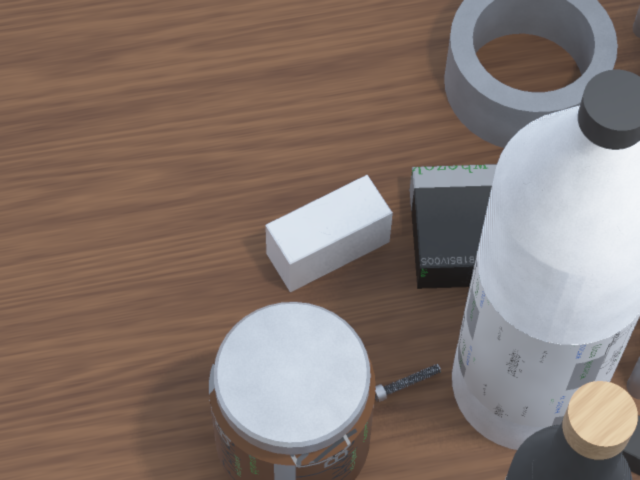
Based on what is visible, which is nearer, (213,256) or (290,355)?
(290,355)

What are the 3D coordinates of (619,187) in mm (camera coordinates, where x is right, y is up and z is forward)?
(129, 23, 698)

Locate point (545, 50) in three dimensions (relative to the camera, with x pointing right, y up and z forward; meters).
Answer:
(0.148, 0.124, 1.058)

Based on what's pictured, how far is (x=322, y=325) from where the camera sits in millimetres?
857

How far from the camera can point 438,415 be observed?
94.2 cm

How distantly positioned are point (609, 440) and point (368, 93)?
40.4 cm

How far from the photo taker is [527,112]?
38.65 inches

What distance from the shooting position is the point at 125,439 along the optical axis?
93.3cm

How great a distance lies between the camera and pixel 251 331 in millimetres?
855

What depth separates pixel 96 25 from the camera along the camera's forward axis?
106.3 centimetres

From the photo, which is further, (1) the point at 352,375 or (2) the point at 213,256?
(2) the point at 213,256

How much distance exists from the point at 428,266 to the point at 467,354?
3.35 inches

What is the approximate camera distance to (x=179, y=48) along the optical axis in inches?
41.55

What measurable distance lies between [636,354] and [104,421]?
0.316 metres

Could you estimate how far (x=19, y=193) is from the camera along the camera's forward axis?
1005 millimetres

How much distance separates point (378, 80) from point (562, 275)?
1.132 feet
